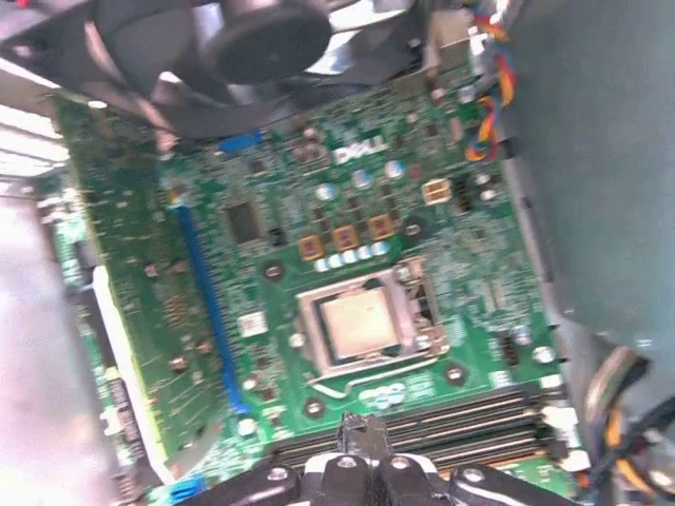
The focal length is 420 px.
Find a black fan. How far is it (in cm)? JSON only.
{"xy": [248, 37], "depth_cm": 10.5}
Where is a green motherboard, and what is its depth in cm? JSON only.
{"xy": [444, 244], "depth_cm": 20.8}
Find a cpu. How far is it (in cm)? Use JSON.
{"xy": [359, 323], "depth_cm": 20.9}
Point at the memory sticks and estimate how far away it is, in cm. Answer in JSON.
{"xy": [464, 416], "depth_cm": 20.5}
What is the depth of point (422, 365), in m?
0.209
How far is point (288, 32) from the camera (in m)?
0.108
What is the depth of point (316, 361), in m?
0.216
